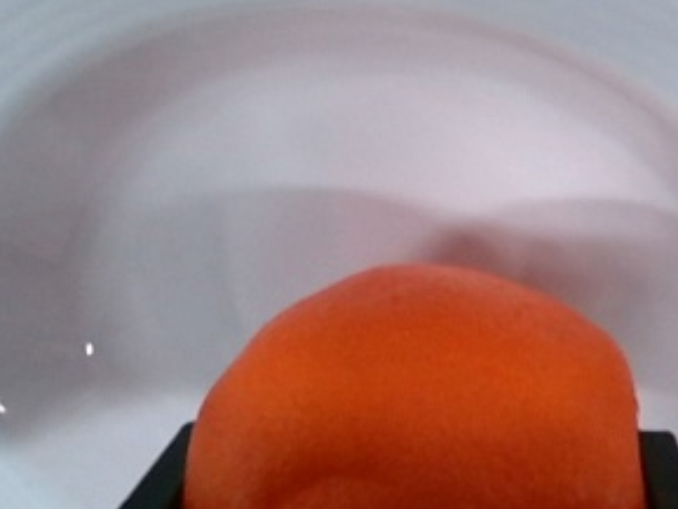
- point (545, 315) range from camera: 0.131 m
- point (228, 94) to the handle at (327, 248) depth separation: Not in frame
